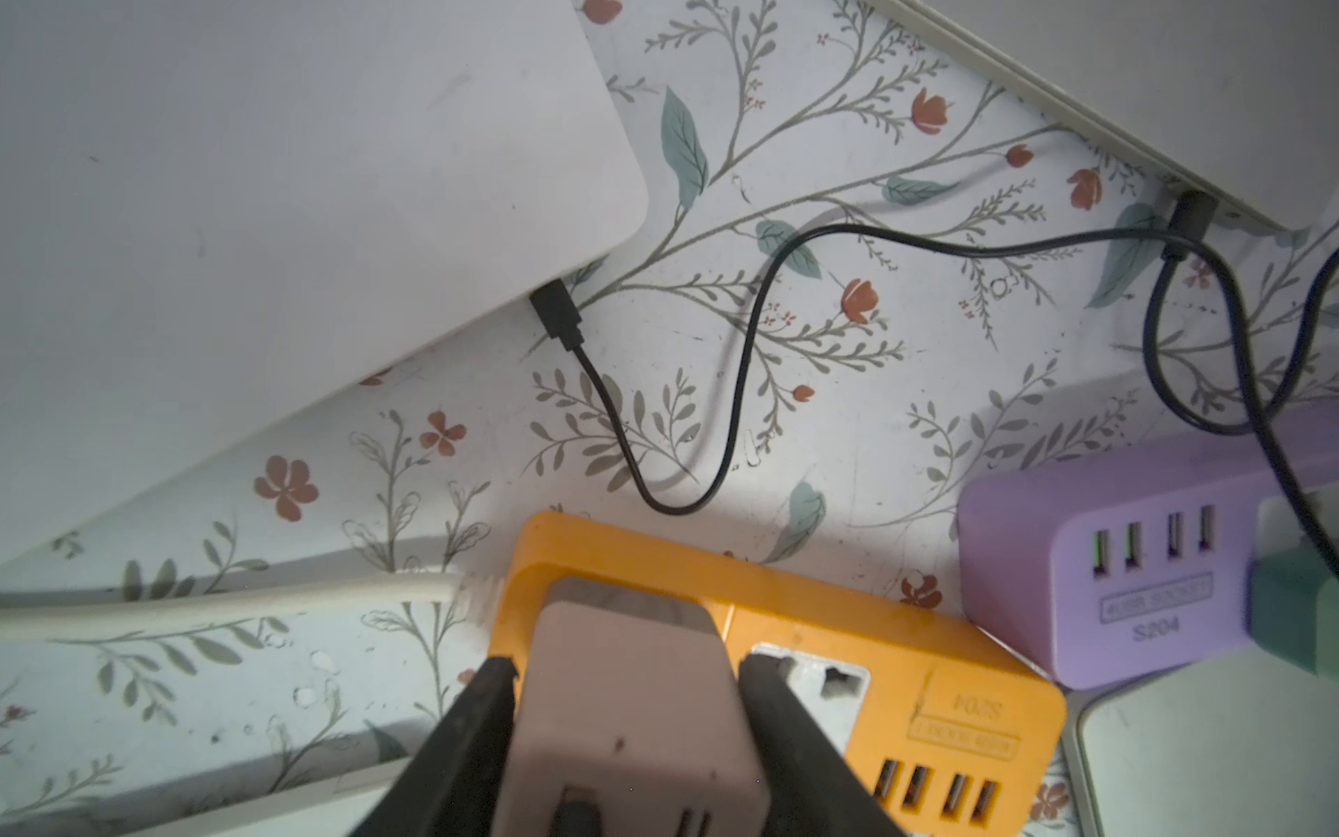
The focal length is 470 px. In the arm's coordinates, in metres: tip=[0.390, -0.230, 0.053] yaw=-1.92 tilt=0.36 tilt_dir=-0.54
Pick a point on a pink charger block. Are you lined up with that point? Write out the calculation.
Pink charger block: pixel (630, 740)
Where the gripper would land: (639, 679)
Gap right in the image: about -0.003 m
Gap up in the image: about 0.012 m, after correcting for the viewing angle (in raw pixels, the point is below the landing spot)
Image right, in the arm's axes = (cos(yaw), sin(yaw)) = (cos(-1.92), sin(-1.92)) = (-0.342, -0.940)
Image up, in the arm's axes = (-sin(yaw), cos(yaw)) = (0.940, -0.342)
Move = gap right * image right + gap up * image up = -0.003 * (-0.342, -0.940) + 0.012 * (0.940, -0.342) = (0.012, -0.001) m
Goal = tip + move = (0.390, -0.230) + (0.012, -0.001) = (0.402, -0.231) m
Distance to move = sqrt(0.012^2 + (-0.001)^2) = 0.012 m
Lined up (within 0.02 m)? 0.012 < 0.02, so yes
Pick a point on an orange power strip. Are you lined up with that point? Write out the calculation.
Orange power strip: pixel (905, 674)
Where the gripper would land: (639, 679)
Gap right in the image: about 0.071 m
Gap up in the image: about -0.017 m
Image right, in the arm's axes = (cos(yaw), sin(yaw)) = (cos(-1.92), sin(-1.92)) = (-0.342, -0.940)
Image up, in the arm's axes = (-sin(yaw), cos(yaw)) = (0.940, -0.342)
Move = gap right * image right + gap up * image up = 0.071 * (-0.342, -0.940) + (-0.017) * (0.940, -0.342) = (-0.040, -0.061) m
Goal = tip + move = (0.390, -0.230) + (-0.040, -0.061) = (0.350, -0.291) m
Distance to move = sqrt((-0.040)^2 + (-0.061)^2) = 0.073 m
Lined up (within 0.02 m)? 0.073 >= 0.02, so no
